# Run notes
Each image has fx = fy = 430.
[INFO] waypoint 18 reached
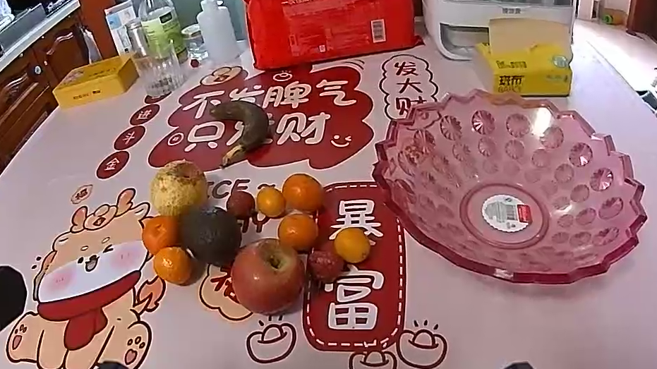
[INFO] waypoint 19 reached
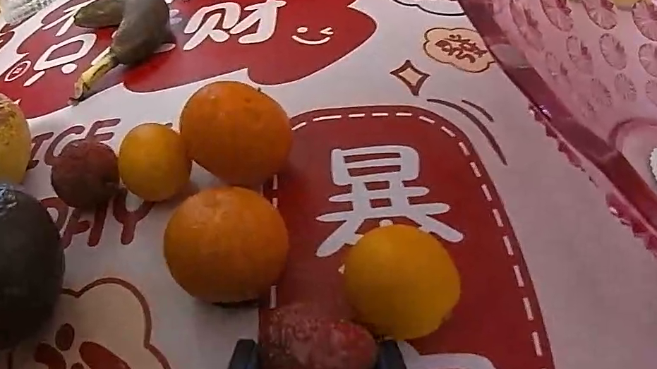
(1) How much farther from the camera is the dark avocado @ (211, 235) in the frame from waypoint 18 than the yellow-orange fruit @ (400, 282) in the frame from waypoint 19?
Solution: 29.3 centimetres
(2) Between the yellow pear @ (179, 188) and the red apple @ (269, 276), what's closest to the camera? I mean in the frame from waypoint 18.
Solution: the red apple
